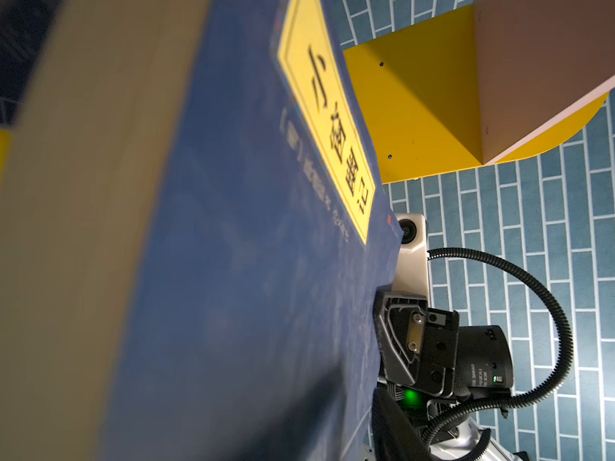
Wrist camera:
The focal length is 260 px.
est. distance the spot at pixel 508,226 to the yellow title label near 328,115: 69.6 cm
the spot at pixel 316,207 observed depth: 7.6 cm
depth at the spot at pixel 431,219: 65.9 cm
depth reading for the yellow title label near 328,115: 8.0 cm
depth difference (the spot at pixel 508,226 farther than the spot at pixel 443,123): 21.4 cm
the spot at pixel 393,190 range from camera: 69.6 cm
distance from the spot at pixel 443,123 to the spot at pixel 438,37: 11.0 cm
